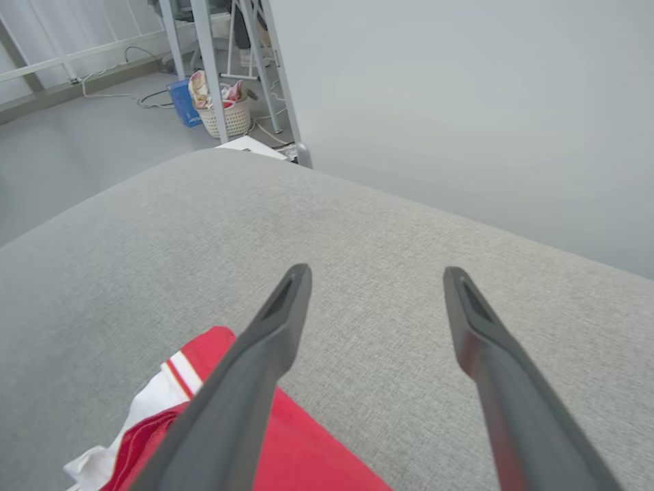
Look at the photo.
| greater camera distance (the garment at (312, 449), point (97, 21)) | point (97, 21) |
| greater camera distance (point (268, 359), point (386, 439)) | point (386, 439) |
| greater camera distance (point (407, 240), point (479, 162)) | point (479, 162) |
| greater camera distance (point (513, 284), point (105, 457)) | point (513, 284) |
| true distance the garment at (312, 449) to point (105, 457) | 14.2 centimeters |
